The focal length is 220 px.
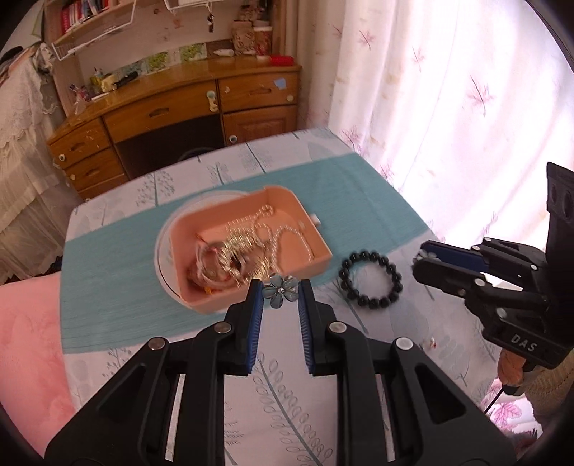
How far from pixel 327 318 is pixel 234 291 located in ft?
0.508

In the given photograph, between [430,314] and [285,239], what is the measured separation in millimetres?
241

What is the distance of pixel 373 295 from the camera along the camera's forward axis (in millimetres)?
264

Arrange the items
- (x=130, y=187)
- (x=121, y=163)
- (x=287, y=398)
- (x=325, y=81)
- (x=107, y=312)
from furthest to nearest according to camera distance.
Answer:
(x=121, y=163) > (x=325, y=81) > (x=130, y=187) > (x=107, y=312) > (x=287, y=398)

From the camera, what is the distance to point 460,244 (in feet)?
1.213

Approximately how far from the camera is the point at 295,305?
0.843ft

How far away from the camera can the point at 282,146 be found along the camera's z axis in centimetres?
45.6

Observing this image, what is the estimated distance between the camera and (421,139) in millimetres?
376

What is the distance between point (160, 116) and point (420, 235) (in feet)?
3.054

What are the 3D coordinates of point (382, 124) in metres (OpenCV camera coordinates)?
(0.258, -0.256, 0.480)

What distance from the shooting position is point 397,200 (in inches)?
14.57

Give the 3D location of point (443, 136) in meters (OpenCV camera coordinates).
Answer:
(0.310, -0.170, 0.312)

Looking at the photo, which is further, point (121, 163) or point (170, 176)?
point (121, 163)

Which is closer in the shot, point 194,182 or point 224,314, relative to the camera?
point 224,314

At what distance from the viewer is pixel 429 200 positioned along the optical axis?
1.334 ft

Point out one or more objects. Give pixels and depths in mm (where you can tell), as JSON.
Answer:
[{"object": "teal band", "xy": [107, 257]}, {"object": "pink jewelry box", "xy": [316, 267], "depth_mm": 256}, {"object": "black bead bracelet", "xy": [371, 280]}, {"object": "pale blue flower earring", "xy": [280, 289], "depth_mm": 124}]

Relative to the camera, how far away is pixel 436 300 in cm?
25.3

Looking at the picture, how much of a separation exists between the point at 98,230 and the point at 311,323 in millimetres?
428
